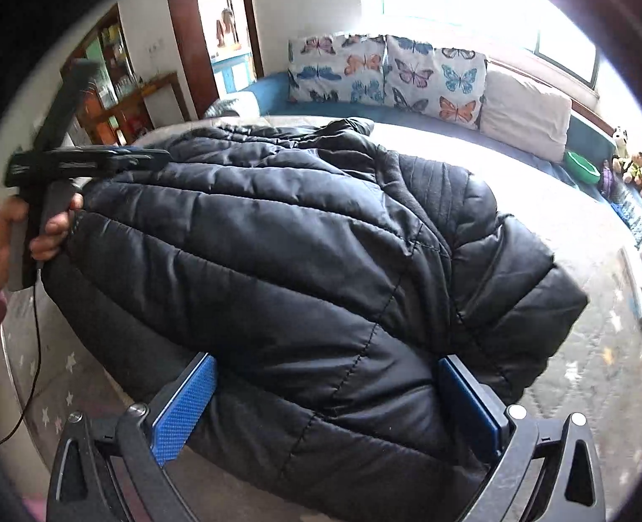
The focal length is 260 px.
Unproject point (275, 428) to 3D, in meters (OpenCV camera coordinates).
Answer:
(-0.018, 0.065, 0.085)

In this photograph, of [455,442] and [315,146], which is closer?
[455,442]

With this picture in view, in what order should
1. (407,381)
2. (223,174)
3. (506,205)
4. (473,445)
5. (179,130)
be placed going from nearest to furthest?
(473,445) < (407,381) < (223,174) < (506,205) < (179,130)

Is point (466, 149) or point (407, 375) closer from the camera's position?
point (407, 375)

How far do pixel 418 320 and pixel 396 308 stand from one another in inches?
0.47

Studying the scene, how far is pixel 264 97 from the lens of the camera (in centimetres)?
102.9

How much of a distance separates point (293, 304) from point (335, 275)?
0.020 meters

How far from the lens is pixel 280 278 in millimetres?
105

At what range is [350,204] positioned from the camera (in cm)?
12.0

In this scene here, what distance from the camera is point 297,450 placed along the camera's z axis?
0.079 m

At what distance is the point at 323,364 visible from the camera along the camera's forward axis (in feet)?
0.294

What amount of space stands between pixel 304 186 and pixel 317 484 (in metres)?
0.137

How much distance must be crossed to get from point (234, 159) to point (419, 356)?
17.3cm

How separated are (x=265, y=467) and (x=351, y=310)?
0.075 m

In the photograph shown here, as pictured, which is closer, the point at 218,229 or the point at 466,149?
the point at 218,229

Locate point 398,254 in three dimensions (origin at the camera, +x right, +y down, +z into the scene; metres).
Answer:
(0.033, -0.003, 0.106)

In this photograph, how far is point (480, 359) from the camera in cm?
9.4

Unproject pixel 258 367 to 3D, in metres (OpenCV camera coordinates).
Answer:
(-0.025, 0.043, 0.096)

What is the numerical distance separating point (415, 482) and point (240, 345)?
0.297 ft

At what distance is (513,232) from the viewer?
100 mm

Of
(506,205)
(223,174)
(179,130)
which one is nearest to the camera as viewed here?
(223,174)

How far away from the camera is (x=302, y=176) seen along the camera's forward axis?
135mm

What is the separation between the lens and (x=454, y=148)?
0.999ft
